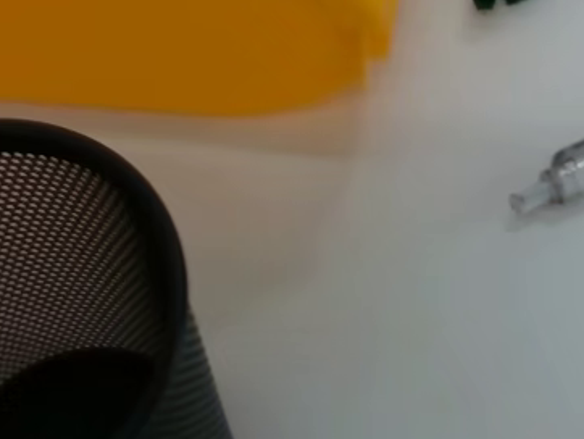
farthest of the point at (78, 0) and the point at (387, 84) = point at (387, 84)
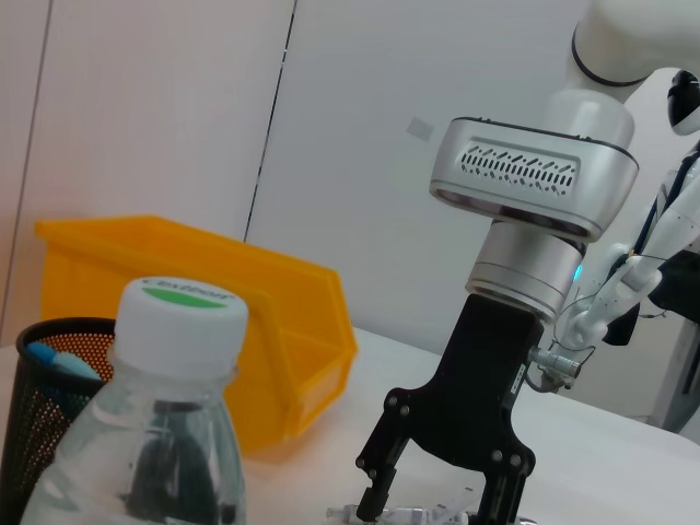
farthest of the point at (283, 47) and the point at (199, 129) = point at (283, 47)
